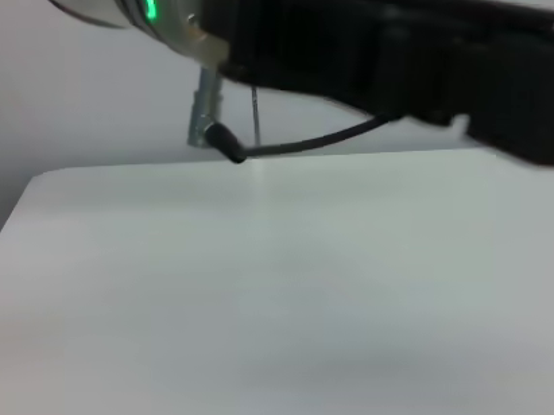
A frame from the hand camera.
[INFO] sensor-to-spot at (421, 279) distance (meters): 0.540
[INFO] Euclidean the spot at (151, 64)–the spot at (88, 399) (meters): 0.324
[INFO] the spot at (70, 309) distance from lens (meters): 0.531
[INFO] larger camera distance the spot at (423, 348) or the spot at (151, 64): spot at (151, 64)
